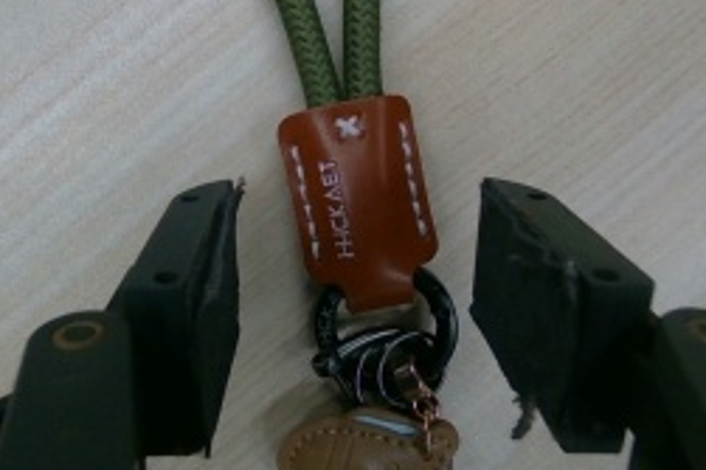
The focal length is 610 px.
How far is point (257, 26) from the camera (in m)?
0.12
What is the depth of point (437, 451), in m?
0.12
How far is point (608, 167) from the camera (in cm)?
12.9
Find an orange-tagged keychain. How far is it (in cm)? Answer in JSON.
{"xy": [347, 142], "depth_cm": 11.1}
